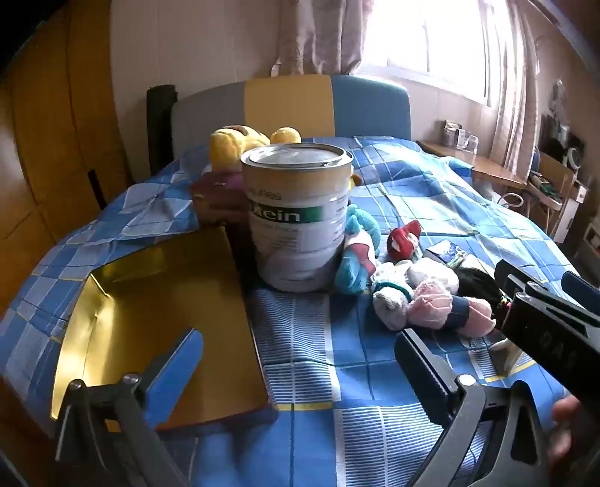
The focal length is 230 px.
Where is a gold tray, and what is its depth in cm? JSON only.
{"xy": [138, 301], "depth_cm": 29.3}
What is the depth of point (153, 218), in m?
0.499
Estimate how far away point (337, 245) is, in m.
0.282
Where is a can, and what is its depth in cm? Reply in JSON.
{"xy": [296, 185], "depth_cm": 21.0}
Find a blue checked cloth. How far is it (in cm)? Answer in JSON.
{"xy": [351, 423], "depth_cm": 16.3}
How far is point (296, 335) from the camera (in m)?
0.242
